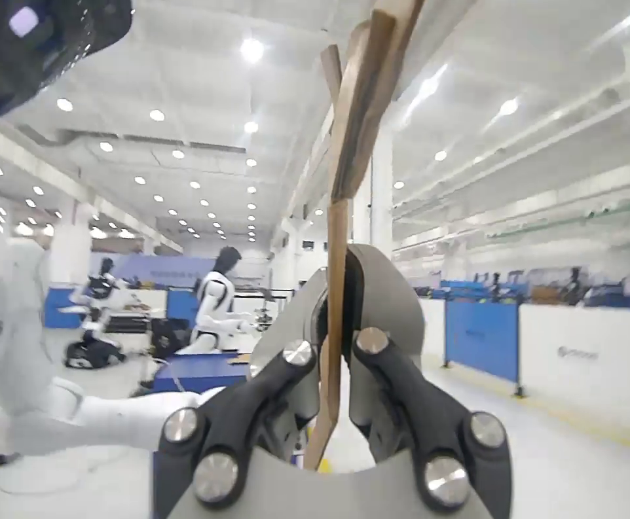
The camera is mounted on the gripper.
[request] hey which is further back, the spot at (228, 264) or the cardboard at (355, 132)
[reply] spot at (228, 264)
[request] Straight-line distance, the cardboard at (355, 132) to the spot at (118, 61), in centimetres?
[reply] 580.0
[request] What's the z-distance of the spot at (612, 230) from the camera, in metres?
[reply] 3.987
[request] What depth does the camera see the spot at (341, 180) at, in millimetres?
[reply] 92
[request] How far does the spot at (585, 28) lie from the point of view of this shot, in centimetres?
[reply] 333.9
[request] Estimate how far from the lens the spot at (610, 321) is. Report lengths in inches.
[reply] 102.4
